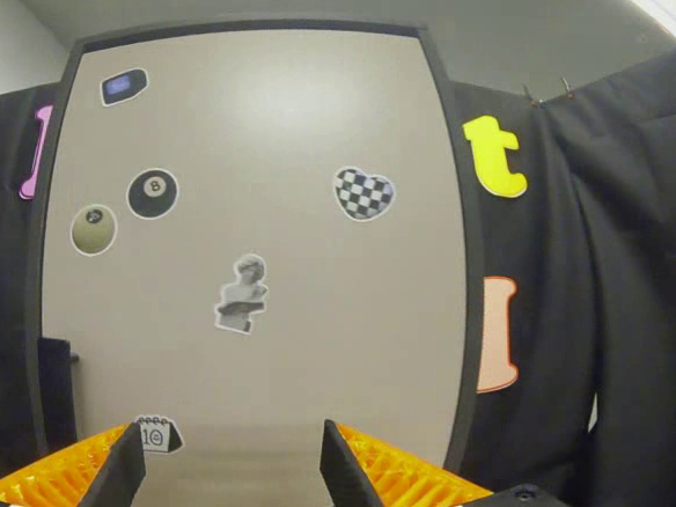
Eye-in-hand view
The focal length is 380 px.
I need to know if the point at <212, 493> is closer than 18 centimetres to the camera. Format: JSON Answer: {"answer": false}
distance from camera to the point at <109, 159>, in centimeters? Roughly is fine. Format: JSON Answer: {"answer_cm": 26}
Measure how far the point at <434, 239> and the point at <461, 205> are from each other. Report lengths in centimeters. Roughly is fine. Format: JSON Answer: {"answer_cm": 4}
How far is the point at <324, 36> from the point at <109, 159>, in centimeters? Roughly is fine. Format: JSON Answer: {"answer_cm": 24}
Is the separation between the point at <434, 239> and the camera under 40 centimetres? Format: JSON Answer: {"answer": true}
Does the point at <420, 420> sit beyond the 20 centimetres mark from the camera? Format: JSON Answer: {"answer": true}
